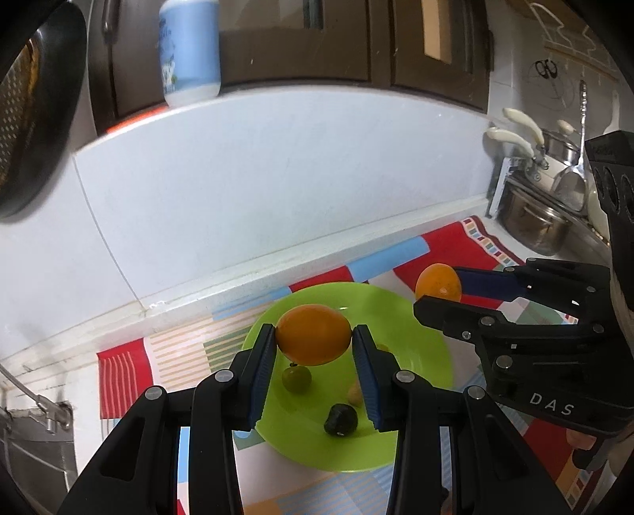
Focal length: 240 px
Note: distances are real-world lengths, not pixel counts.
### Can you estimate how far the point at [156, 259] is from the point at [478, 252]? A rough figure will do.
Roughly 499 millimeters.

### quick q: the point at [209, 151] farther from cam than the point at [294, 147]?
No.

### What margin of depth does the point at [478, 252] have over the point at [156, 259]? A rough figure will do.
Roughly 153 millimeters.

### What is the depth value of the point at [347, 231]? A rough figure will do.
Roughly 331 millimeters.

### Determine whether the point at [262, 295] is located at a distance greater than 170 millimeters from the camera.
Yes.

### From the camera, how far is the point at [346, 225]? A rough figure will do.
Roughly 325 millimeters.

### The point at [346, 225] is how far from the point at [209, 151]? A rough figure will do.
Roughly 201 millimeters.

